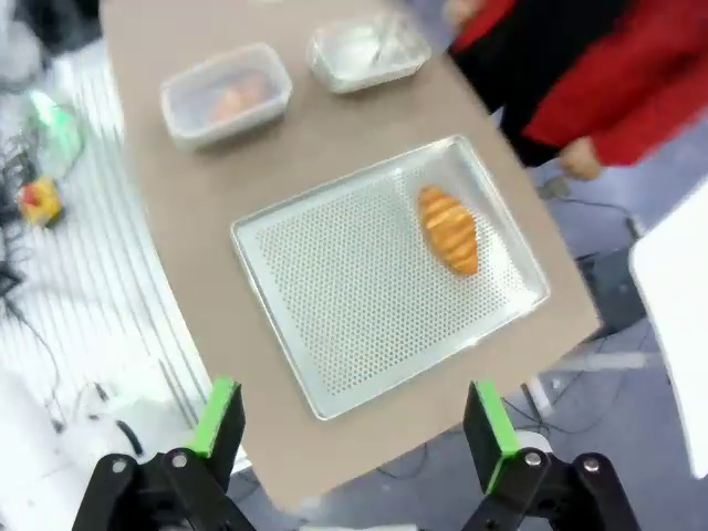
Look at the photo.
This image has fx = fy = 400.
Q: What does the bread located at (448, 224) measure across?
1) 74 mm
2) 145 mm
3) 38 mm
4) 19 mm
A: 1) 74 mm
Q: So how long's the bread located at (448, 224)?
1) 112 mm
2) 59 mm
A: 1) 112 mm
